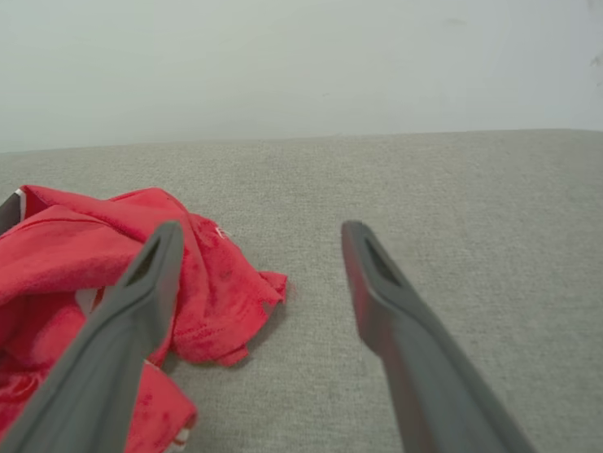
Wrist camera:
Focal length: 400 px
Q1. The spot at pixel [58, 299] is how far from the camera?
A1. 6.2 inches

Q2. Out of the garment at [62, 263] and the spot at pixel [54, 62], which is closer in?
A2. the garment at [62, 263]

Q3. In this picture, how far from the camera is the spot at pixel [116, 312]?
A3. 2.9 inches

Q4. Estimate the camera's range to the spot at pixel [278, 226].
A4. 11.6 inches

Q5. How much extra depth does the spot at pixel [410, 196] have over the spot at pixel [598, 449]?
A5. 5.6 inches

